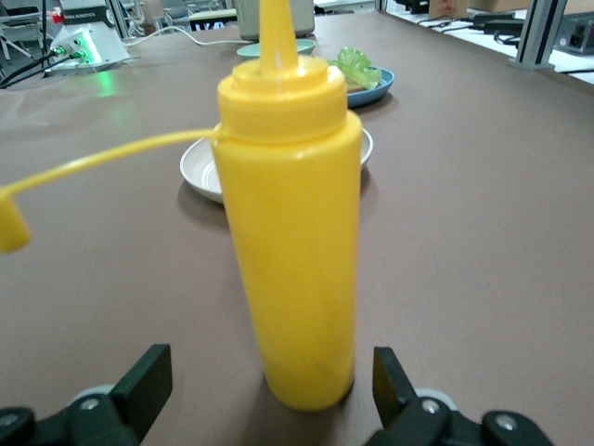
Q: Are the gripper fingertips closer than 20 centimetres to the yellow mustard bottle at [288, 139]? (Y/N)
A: Y.
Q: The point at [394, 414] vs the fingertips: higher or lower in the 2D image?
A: Lower.
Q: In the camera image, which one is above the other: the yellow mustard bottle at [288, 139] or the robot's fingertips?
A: The yellow mustard bottle at [288, 139].
